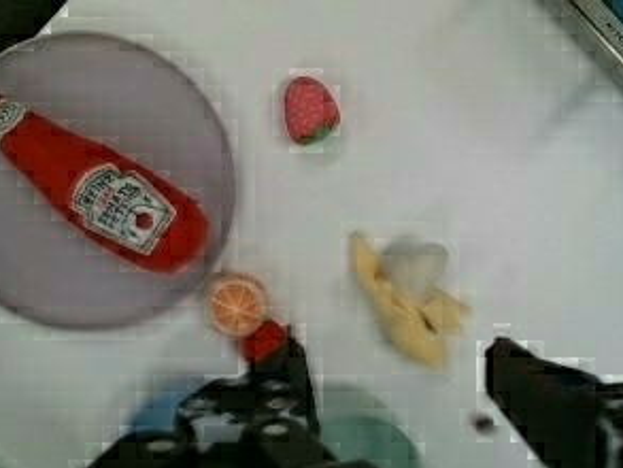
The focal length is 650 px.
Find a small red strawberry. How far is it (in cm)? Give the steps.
Pixel: (311, 109)
Endpoints: (285, 111), (339, 111)
Apparent size = 339 - 285 = 54 px
Actual size ≈ 4.5 cm
Depth = focal length × actual size / apparent size = 650 × 4.5 / 54 = 54.2 cm
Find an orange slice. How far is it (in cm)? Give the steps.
Pixel: (237, 298)
Endpoints: (238, 275), (238, 337)
Apparent size = 337 - 275 = 62 px
Actual size ≈ 5.1 cm
Depth = focal length × actual size / apparent size = 650 × 5.1 / 62 = 53.5 cm
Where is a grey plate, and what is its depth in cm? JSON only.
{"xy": [83, 77], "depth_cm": 55.8}
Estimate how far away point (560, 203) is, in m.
0.569
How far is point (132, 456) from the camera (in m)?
0.102
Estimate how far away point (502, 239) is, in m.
0.568
